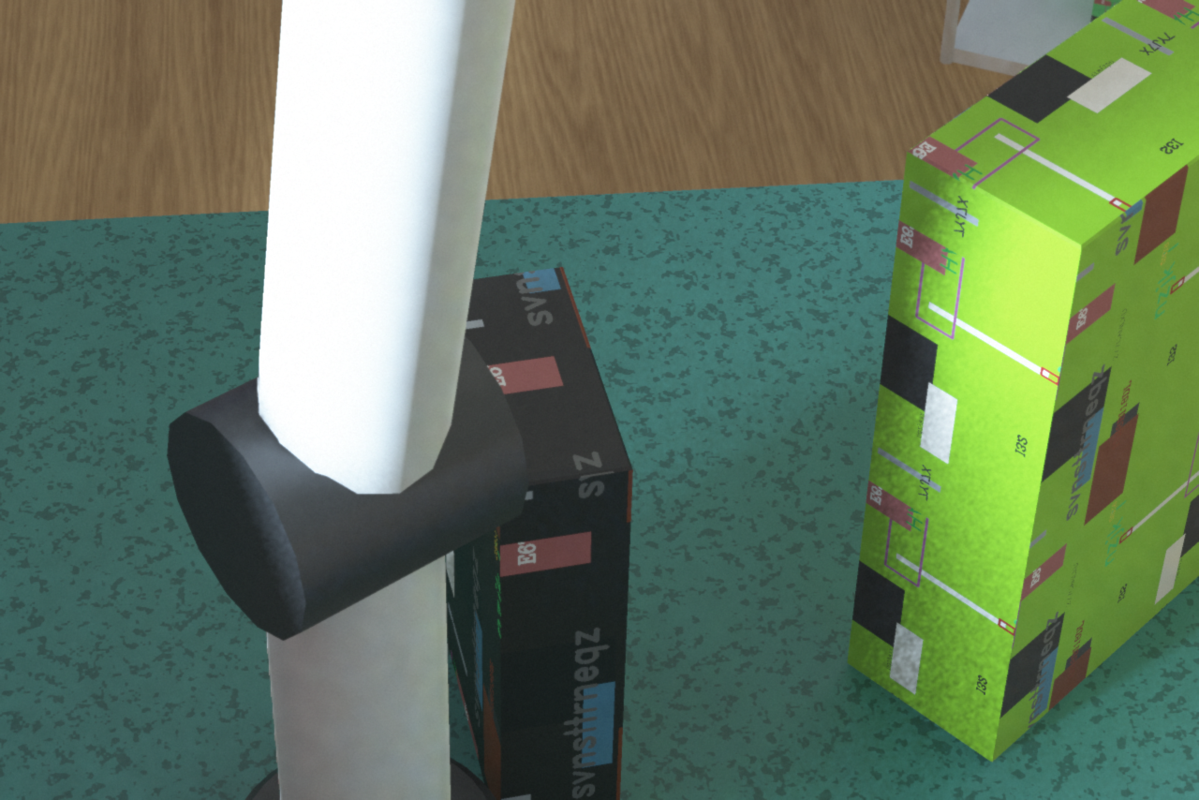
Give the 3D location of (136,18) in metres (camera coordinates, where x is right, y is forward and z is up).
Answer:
(-0.444, 2.813, 0.366)

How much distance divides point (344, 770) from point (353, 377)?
6.32 inches

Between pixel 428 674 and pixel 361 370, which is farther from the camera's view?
pixel 428 674

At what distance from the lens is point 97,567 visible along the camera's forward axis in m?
1.01

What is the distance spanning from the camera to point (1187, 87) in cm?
86.1

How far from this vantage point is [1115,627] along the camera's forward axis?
3.222ft

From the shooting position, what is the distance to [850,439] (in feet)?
3.50

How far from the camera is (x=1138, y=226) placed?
2.719ft

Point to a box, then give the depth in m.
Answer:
(546,560), 0.842 m

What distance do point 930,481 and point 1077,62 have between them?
0.14 metres

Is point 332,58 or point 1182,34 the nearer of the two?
point 332,58

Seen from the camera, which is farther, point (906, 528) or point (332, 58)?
point (906, 528)

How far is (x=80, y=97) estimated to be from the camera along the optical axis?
2721mm

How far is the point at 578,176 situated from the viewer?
2.65 m

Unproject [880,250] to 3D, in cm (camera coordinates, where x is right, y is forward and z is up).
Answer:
(10.9, 114.5, 5.8)

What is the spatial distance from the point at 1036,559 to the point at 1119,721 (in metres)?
0.10

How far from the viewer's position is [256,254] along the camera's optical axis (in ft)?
3.73

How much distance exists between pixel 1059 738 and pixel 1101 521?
0.281ft
